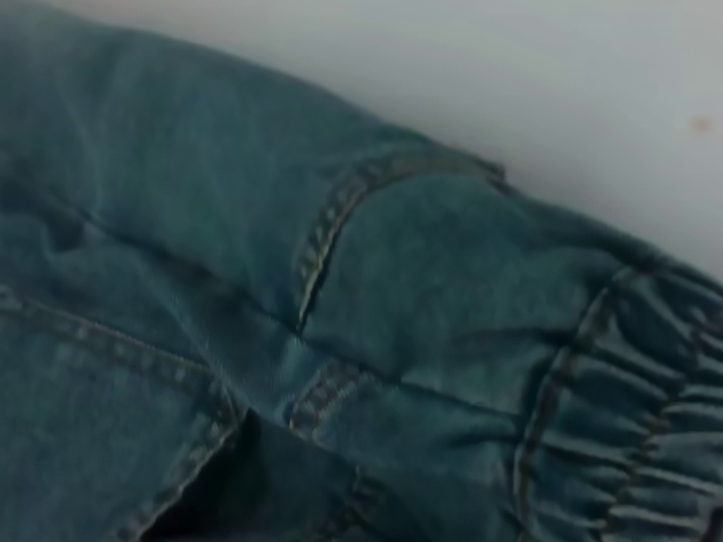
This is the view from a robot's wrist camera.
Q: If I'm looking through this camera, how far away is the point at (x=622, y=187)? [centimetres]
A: The z-distance from the camera to the point at (x=622, y=187) is 26.9 centimetres.
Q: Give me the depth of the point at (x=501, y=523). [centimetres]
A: The point at (x=501, y=523) sits 20.7 centimetres from the camera.
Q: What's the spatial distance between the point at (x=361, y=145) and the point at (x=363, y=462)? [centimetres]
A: Measured point to point, the point at (x=361, y=145) and the point at (x=363, y=462) are 8.1 centimetres apart.
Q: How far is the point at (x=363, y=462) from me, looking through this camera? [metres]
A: From the lens, the point at (x=363, y=462) is about 0.226 metres away.
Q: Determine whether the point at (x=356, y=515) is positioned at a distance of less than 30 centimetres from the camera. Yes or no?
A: Yes.
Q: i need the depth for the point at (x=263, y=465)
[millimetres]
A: From the viewpoint of this photo, the point at (x=263, y=465) is 255 millimetres away.
